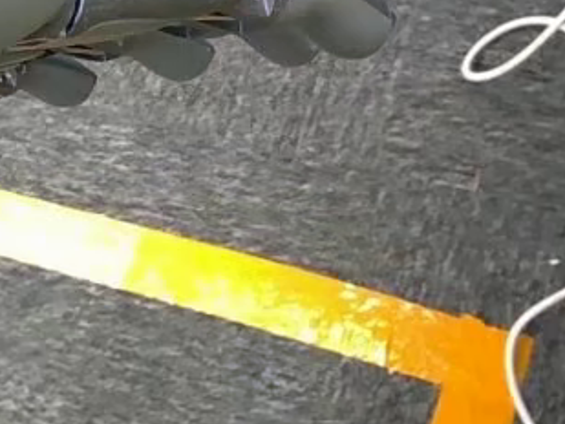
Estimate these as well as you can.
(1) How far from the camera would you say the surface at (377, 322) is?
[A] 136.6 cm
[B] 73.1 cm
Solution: [B]
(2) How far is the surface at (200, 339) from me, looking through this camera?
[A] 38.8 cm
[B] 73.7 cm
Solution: [B]
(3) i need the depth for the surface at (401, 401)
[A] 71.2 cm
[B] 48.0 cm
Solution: [A]
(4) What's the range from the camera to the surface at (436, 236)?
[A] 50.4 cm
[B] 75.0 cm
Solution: [B]
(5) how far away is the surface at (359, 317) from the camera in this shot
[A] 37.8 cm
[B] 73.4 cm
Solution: [B]
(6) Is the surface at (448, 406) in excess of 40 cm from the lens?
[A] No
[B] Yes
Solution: [B]
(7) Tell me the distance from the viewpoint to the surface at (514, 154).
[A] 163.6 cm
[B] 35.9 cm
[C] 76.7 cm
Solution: [C]
